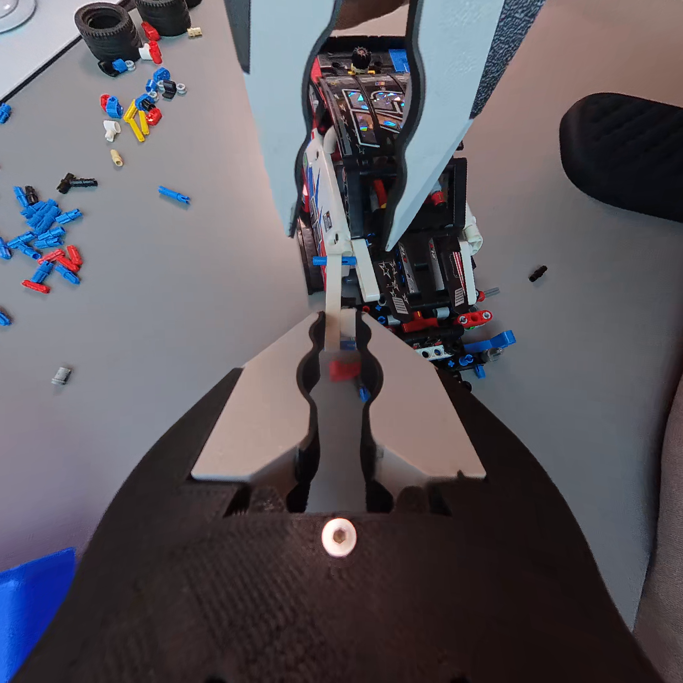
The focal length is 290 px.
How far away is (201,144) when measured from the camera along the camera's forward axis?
237mm

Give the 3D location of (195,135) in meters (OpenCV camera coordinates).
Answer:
(-0.122, -0.172, 0.239)

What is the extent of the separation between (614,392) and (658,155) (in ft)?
0.73

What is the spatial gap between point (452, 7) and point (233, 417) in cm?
13.9

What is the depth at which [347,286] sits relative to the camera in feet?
0.60

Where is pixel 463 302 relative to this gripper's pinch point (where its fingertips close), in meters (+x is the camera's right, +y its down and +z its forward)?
(0.069, -0.008, 0.011)

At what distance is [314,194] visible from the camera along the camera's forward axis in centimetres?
18.8

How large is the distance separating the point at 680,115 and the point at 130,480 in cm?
48.7

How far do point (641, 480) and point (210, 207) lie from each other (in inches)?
13.85

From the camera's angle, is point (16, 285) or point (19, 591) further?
point (16, 285)

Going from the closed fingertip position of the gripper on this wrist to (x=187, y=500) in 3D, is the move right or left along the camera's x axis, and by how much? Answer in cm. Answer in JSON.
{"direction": "left", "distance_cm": 3.2}

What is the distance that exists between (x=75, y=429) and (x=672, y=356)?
0.40 meters

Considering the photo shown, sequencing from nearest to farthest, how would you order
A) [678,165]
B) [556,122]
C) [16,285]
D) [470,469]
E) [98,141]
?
[470,469] → [16,285] → [98,141] → [678,165] → [556,122]

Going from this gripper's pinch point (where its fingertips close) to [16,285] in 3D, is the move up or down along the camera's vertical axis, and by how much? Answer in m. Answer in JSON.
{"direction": "up", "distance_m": 0.022}

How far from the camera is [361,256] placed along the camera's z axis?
6.30 inches

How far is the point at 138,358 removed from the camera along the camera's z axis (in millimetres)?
180

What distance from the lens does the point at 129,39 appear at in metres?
0.25

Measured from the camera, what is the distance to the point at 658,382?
8.11 inches

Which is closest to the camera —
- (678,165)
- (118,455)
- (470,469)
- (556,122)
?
(470,469)

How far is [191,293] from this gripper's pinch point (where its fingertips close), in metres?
0.11

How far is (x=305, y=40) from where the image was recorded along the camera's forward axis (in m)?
0.09

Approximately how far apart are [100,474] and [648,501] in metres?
0.33

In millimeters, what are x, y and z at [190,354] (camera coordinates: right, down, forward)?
(-97, 8, 184)

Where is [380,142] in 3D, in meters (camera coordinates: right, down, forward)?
(0.021, -0.111, 0.159)

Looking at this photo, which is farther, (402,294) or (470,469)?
(402,294)

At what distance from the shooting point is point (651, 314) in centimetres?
22.3

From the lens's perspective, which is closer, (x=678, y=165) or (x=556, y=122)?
(x=678, y=165)
